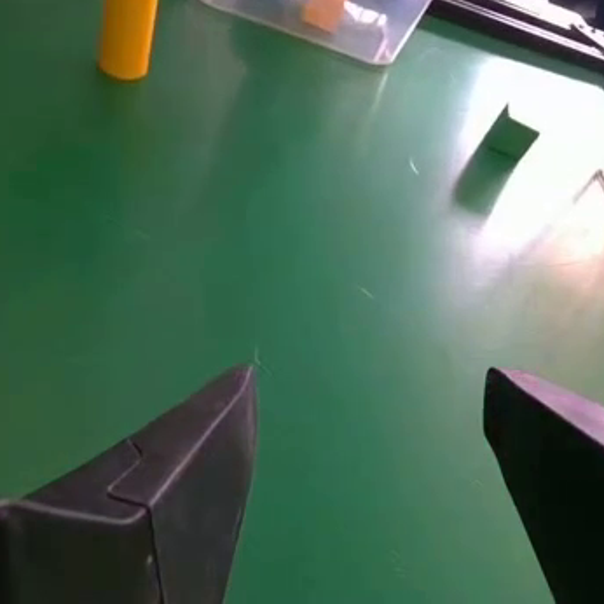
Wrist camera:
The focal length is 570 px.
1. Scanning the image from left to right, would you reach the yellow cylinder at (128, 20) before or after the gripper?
before
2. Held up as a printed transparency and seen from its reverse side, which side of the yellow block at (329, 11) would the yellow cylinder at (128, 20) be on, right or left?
right
